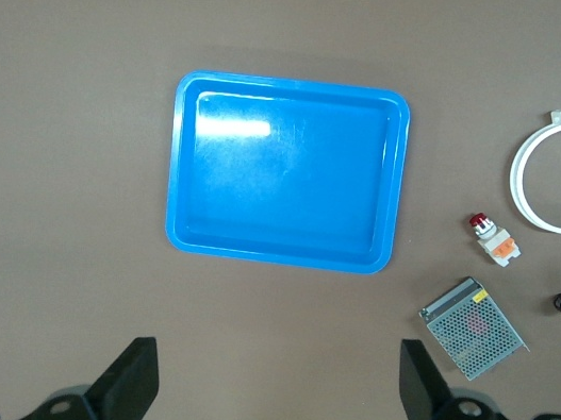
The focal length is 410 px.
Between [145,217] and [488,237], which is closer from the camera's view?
[488,237]

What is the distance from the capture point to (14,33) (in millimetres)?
637

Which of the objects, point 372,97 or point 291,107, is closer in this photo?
point 372,97

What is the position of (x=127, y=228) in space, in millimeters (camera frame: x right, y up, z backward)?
(-237, -28, -655)

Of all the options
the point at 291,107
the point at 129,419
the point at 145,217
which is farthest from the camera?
the point at 145,217

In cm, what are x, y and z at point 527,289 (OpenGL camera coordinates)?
(37.8, -12.2, -60.7)

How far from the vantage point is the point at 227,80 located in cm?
58.9

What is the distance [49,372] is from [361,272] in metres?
0.534

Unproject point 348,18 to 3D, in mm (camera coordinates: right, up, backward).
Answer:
(99, 278, -588)

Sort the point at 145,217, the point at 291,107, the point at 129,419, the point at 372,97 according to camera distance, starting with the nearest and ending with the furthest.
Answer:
the point at 129,419 → the point at 372,97 → the point at 291,107 → the point at 145,217

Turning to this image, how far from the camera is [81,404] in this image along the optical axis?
11.1 cm

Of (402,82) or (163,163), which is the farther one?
(163,163)

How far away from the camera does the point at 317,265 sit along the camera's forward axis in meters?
0.608

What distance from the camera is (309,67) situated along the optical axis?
0.601 meters

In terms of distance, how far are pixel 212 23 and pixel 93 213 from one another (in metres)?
0.341

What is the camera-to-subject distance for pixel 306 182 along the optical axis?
620 millimetres

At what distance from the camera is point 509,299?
2.005ft

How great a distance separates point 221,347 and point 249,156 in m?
0.304

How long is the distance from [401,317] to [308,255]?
0.177 m

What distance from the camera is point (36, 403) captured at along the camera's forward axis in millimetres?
703

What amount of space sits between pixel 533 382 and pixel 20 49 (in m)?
0.941

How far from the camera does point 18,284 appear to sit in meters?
0.682

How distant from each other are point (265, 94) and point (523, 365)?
57.5 cm
